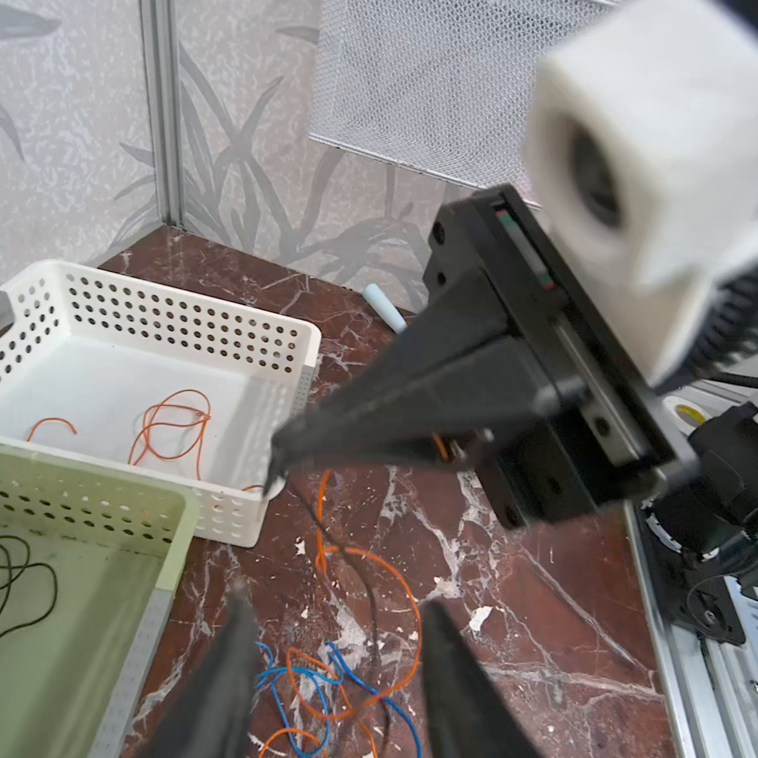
[INFO] Camera frame vertical offset sign from the gripper's centerline for the green basket at (47,701): down
[INFO] the green basket at (47,701) horizontal side vs hand: left
[INFO] tool tip to the green basket at (47,701) along axis (mm): 92
